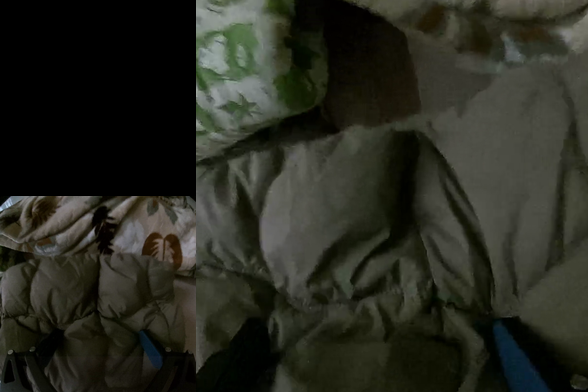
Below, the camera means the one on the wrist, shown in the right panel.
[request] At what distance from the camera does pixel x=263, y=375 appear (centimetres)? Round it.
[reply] The camera is 9 centimeters from pixel x=263, y=375.
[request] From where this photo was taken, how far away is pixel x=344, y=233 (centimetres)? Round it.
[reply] The depth is 11 centimeters.
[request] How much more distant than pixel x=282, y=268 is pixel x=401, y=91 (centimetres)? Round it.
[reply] Around 15 centimeters deeper.
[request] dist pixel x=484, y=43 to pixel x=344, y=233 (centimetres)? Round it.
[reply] Close to 19 centimeters.
